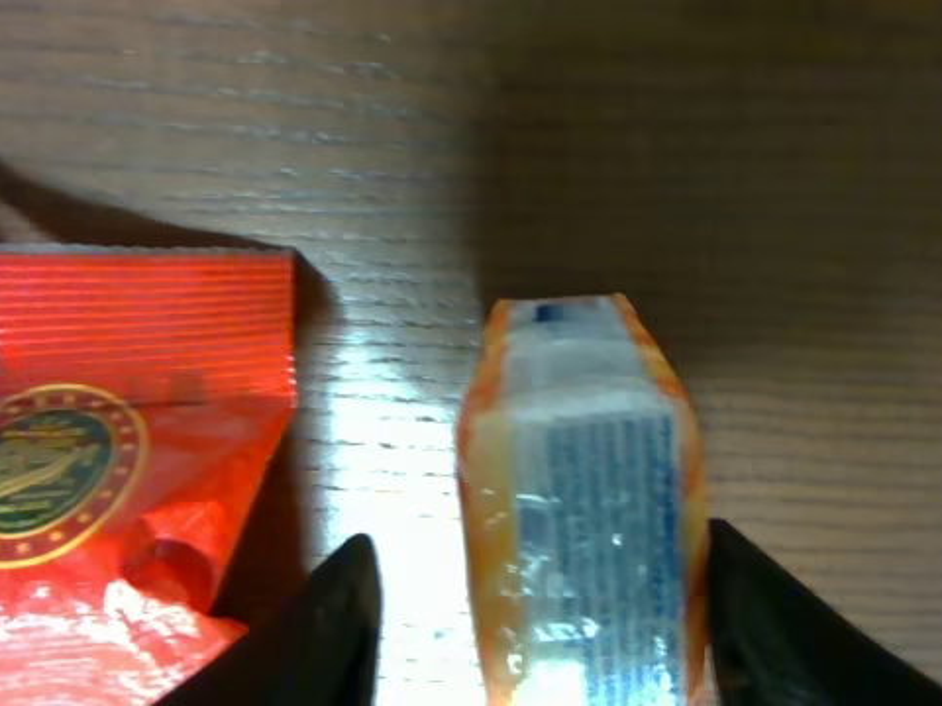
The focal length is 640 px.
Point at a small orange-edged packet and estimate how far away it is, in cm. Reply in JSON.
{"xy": [581, 483], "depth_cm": 7.2}
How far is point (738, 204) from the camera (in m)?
0.114
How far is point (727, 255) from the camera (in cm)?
11.7
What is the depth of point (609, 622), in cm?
7.7
